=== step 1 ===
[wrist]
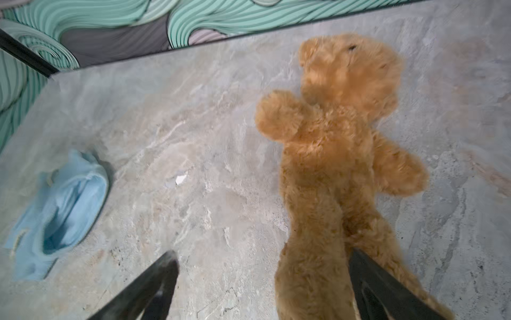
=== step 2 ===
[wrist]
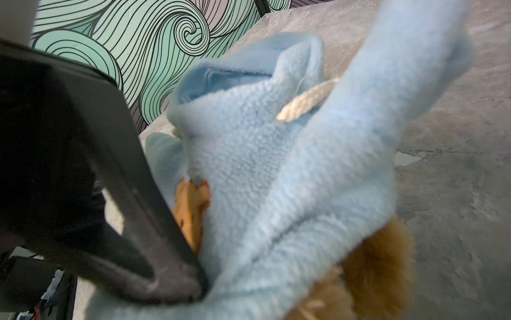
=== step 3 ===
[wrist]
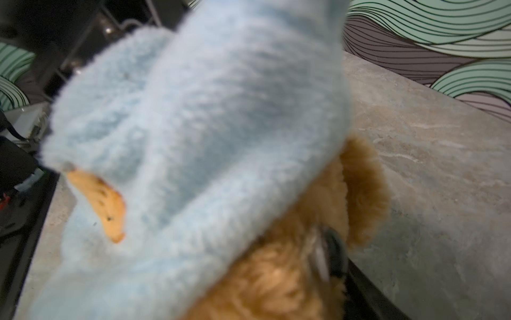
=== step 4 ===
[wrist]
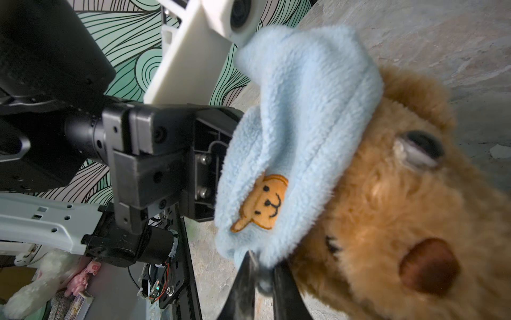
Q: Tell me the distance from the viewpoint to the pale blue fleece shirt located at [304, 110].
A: 2.6 inches.
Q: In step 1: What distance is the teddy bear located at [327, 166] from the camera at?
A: It's roughly 6.6 inches from the lens.
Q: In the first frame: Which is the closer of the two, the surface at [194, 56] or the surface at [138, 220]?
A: The surface at [138, 220], I think.
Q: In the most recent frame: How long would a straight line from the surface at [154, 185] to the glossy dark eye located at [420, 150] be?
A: Just about 4.4 inches.
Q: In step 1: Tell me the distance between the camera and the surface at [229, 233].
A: The surface at [229, 233] sits about 9.7 inches away.
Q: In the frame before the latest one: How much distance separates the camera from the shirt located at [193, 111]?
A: It's 1.6 inches away.
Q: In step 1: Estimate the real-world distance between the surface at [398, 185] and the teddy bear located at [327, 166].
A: I get 3.9 inches.
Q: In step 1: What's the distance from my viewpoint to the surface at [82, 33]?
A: Roughly 18.7 inches from the viewpoint.
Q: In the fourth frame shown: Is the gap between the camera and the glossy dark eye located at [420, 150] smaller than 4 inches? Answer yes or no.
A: Yes.
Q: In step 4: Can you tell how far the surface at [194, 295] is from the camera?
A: Estimated at 12.0 inches.
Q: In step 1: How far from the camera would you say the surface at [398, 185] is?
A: The camera is 7.8 inches from the surface at [398, 185].
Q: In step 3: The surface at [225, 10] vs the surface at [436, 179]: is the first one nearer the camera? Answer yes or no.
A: Yes.
